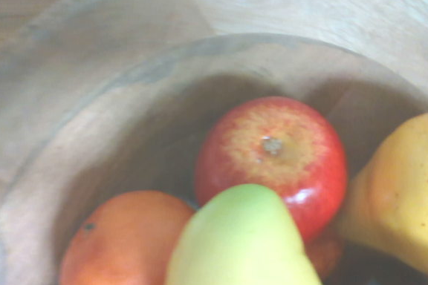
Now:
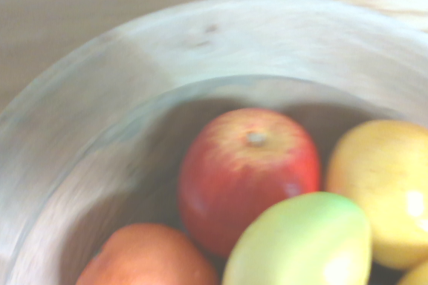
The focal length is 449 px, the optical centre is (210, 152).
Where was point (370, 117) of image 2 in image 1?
[414, 105]
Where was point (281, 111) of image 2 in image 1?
[319, 83]
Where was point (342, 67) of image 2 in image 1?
[397, 44]
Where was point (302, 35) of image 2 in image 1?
[362, 2]
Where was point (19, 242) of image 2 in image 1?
[22, 167]
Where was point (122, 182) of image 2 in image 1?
[139, 128]
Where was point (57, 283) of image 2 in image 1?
[54, 219]
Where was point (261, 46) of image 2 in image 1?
[315, 5]
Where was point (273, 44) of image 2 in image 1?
[329, 6]
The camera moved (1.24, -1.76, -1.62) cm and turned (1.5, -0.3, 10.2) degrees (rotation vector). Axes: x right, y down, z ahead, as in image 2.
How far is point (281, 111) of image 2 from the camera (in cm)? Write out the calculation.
Same point in image 1: (319, 83)
Lens distortion: small
With the camera's turn undone = (319, 83) rotated by (-1.5, 0.3, -10.2) degrees = (308, 77)
Shift in y = 77 − 111 = -34 px
Pixels from centre = 77 − 152 = -75 px
Depth = (focal length × move down − pixels from centre × move ahead) / shift = (449 × (-1.76) − (-75) × (-1.62)) / (-34) = (-790.24 − 121.5) / (-34) = -911.74 / (-34) = 26.8 cm
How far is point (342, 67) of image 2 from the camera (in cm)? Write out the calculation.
Same point in image 1: (397, 44)
Lens distortion: small
With the camera's turn undone = (397, 44) rotated by (-1.5, 0.3, -10.2) degrees = (378, 25)
Shift in y = 25 − 67 = -42 px
Pixels from centre = 25 − 152 = -127 px
Depth = (focal length × move down − pixels from centre × move ahead) / shift = (449 × (-1.76) − (-127) × (-1.62)) / (-42) = (-790.24 − 205.74) / (-42) = -995.98 / (-42) = 23.7 cm
